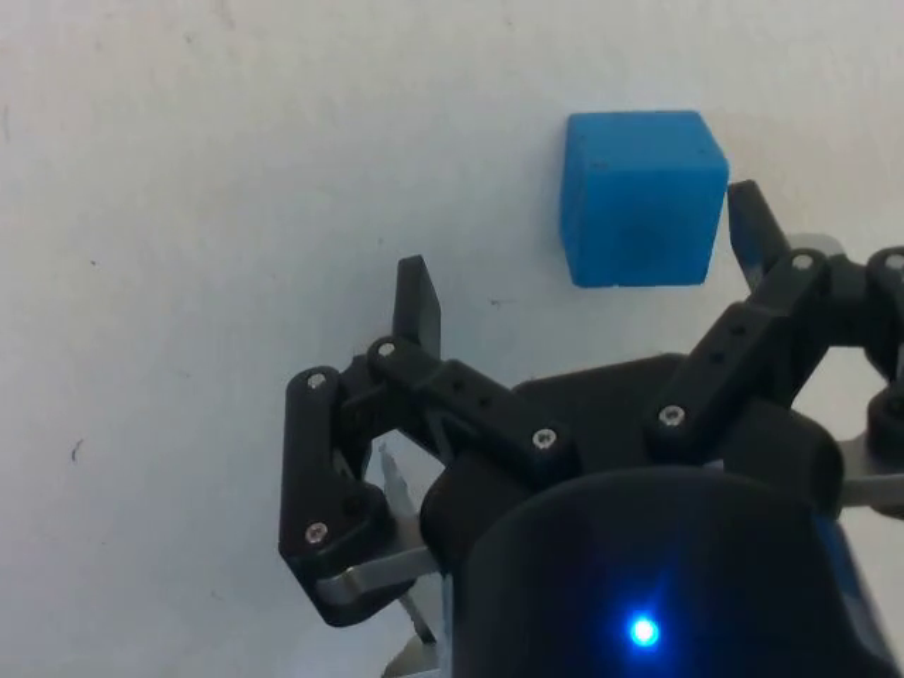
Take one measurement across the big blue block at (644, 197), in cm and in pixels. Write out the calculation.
Physical size ≈ 6.3 cm
Opposite edges: (644, 112), (644, 286)
Size in pixels = 286 − 112 = 174 px
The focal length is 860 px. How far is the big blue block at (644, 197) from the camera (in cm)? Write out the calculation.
Distance = focal length × physical size ÷ size in pixels = 860 × 6.3 ÷ 174 = 31.1 cm
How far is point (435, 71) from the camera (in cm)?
31.4
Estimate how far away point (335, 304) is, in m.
0.37
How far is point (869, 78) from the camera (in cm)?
31.8
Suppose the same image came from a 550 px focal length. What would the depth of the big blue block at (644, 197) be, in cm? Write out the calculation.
Distance = focal length × physical size ÷ size in pixels = 550 × 6.3 ÷ 174 = 19.9 cm
